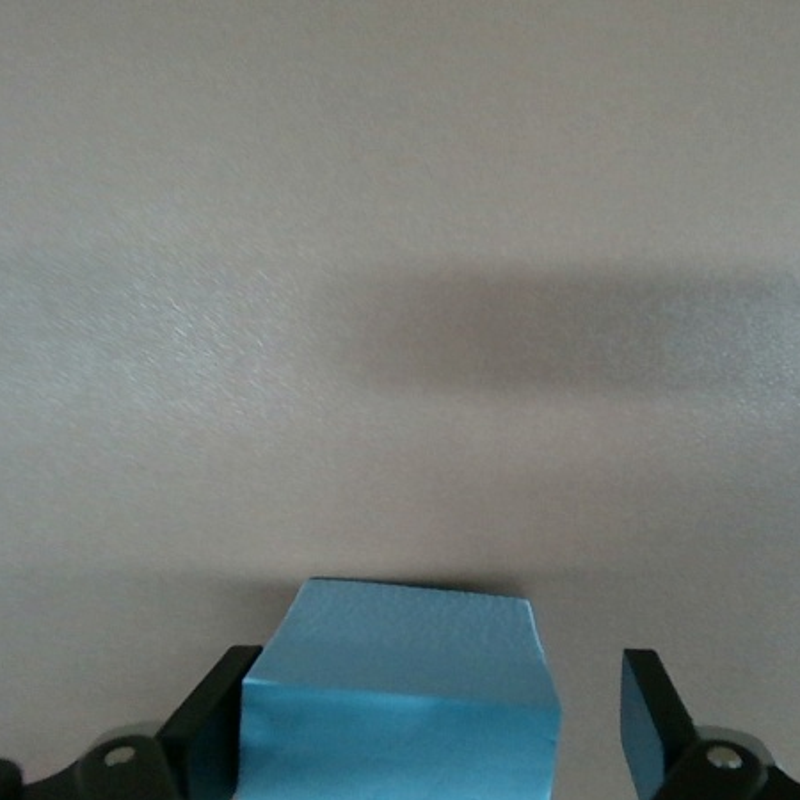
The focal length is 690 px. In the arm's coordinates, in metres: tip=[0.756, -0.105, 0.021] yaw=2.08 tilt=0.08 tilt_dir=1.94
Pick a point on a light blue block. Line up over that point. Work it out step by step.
Light blue block: pixel (402, 703)
Going straight down, the gripper lands at: (442, 694)
Gap right in the image ~ -0.008 m
Gap up in the image ~ 0.016 m
Image right, in the arm's axes = (cos(yaw), sin(yaw)) = (cos(2.08), sin(2.08)) = (-0.487, 0.873)
Image up, in the arm's axes = (-sin(yaw), cos(yaw)) = (-0.873, -0.487)
Move = gap right * image right + gap up * image up = -0.008 * (-0.487, 0.873) + 0.016 * (-0.873, -0.487) = (-0.010, -0.015) m
New position = tip + move = (0.756, -0.105) + (-0.010, -0.015) = (0.746, -0.120) m
Distance to move = sqrt((-0.010)**2 + (-0.015)**2) = 0.018 m
Lined up before moving (within 0.02 m)? 0.018 < 0.02, so yes
